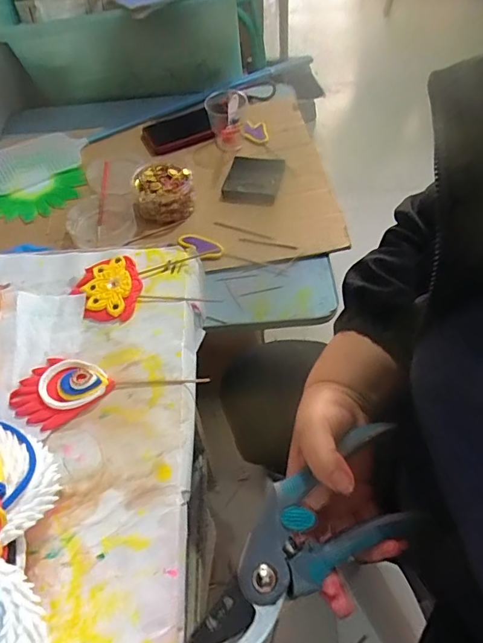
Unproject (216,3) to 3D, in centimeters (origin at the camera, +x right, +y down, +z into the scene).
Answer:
(-4.9, -61.8, 92.5)

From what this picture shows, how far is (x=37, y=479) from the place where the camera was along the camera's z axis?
0.344m

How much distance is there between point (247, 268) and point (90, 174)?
0.385 metres

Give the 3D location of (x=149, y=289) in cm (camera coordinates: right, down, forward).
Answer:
(-9.9, -3.4, 51.5)

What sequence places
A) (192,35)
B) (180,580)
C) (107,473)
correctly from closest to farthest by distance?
(180,580)
(107,473)
(192,35)

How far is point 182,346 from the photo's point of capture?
0.464 metres

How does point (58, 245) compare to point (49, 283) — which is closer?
point (49, 283)

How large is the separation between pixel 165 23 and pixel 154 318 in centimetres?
75.7

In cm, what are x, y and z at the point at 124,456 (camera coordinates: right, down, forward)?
(-10.0, 11.6, 40.8)

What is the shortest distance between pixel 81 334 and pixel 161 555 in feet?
0.753

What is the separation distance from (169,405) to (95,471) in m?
0.083

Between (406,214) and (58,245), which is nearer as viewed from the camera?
(406,214)

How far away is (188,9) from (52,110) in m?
0.363

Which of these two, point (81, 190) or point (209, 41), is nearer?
point (81, 190)

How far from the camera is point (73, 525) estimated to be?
1.239 ft

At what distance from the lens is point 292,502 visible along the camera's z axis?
32.2cm

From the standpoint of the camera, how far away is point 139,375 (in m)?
0.451

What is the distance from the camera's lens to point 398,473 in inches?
17.82

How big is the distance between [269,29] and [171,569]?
2.610m

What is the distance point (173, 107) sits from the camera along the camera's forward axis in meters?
1.009

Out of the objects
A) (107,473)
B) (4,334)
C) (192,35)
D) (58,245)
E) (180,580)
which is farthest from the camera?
(192,35)

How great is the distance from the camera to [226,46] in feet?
3.260

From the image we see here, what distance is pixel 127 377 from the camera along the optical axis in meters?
0.448
